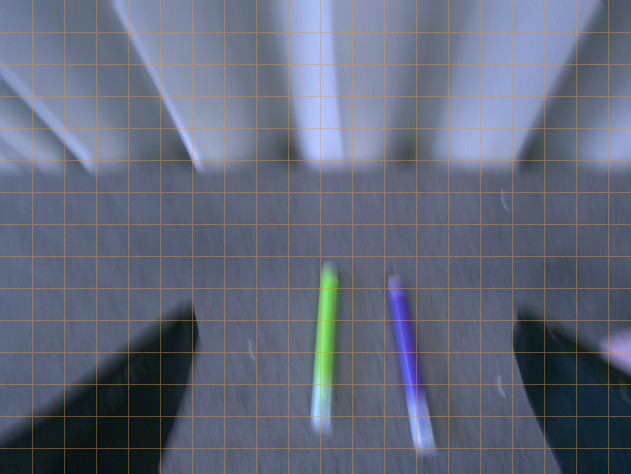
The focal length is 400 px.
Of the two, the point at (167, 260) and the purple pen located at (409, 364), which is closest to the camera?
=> The purple pen located at (409, 364).
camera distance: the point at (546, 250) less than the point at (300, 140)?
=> Yes.
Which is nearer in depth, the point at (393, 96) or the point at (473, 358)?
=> The point at (473, 358).
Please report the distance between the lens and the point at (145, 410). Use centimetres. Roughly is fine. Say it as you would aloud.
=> Eight centimetres.
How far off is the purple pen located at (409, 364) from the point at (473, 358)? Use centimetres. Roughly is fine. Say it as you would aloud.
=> Six centimetres.
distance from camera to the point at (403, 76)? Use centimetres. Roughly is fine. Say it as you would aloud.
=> Thirty-six centimetres.
